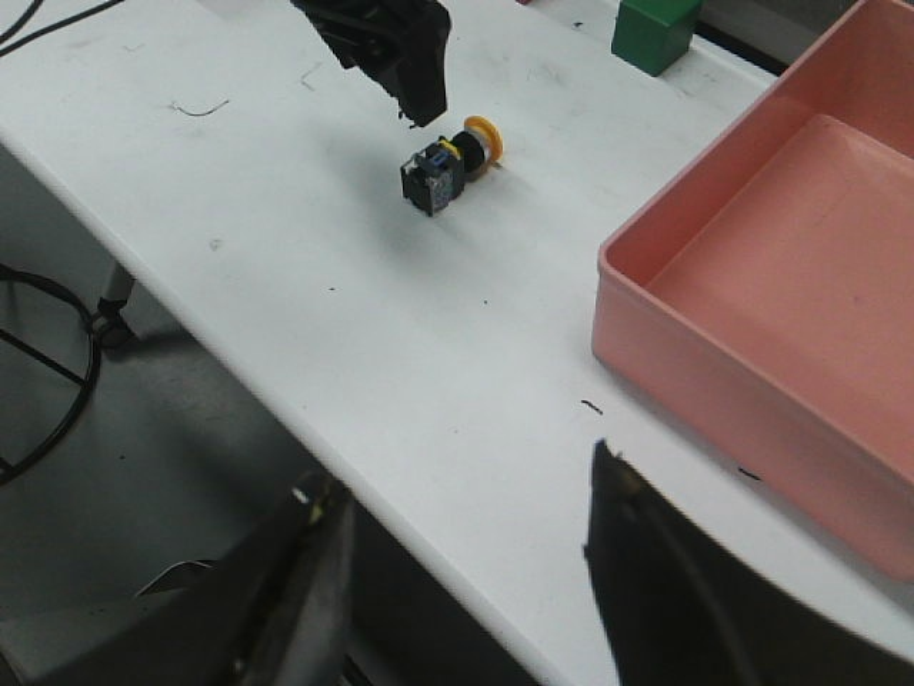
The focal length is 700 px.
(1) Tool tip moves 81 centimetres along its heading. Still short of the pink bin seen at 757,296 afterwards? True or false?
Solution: false
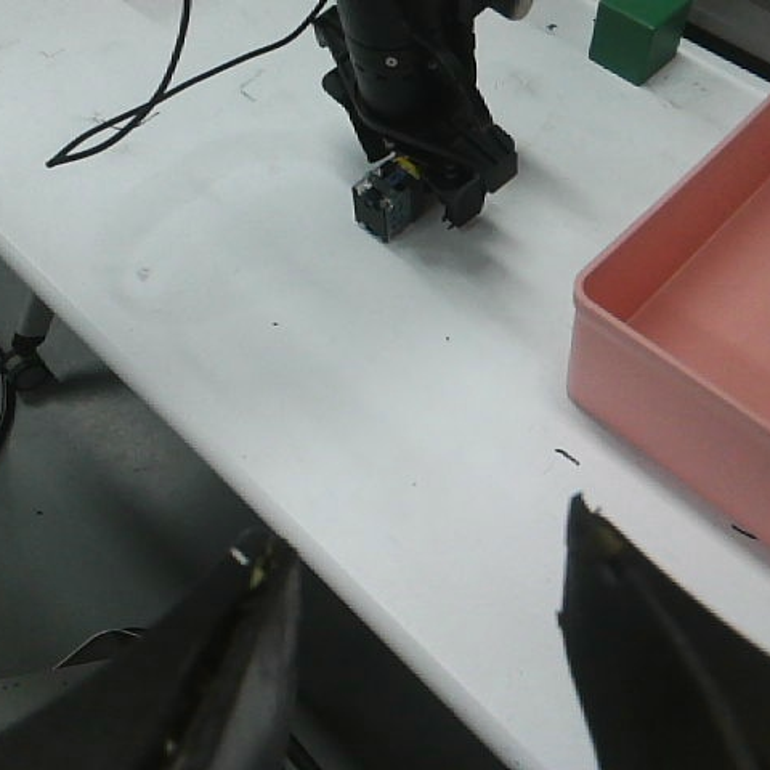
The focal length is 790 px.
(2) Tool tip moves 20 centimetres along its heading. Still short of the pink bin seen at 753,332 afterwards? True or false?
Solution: true
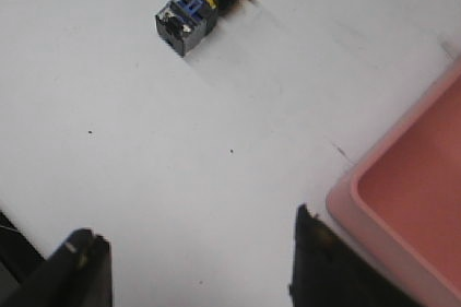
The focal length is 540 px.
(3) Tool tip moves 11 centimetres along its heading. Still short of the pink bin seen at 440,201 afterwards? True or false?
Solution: true
